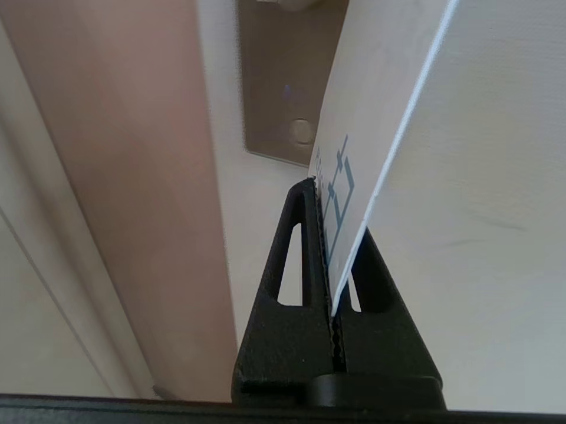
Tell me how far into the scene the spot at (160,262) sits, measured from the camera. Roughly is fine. 56 centimeters
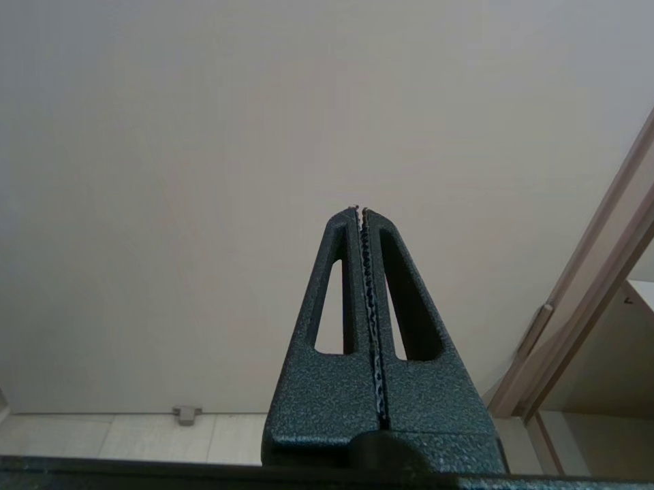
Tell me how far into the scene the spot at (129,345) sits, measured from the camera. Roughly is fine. 73 centimeters
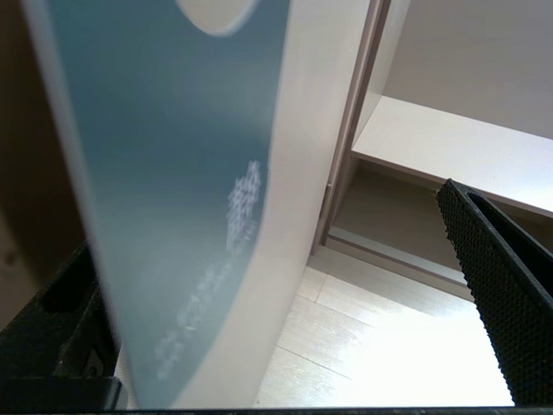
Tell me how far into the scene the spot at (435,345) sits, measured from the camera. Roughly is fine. 110 centimeters
